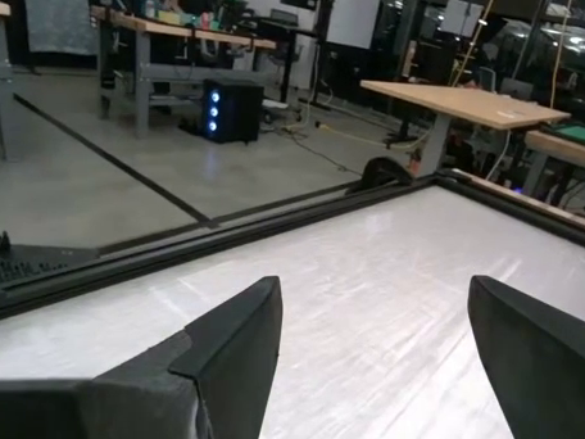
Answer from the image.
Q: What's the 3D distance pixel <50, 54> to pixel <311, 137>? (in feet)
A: 7.7
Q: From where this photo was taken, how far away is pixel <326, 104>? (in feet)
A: 14.5
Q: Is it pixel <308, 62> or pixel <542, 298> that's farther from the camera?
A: pixel <308, 62>
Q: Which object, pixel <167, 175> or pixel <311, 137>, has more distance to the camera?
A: pixel <311, 137>
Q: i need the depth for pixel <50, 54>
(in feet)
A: 12.5
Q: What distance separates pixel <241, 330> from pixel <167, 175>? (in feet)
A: 8.0
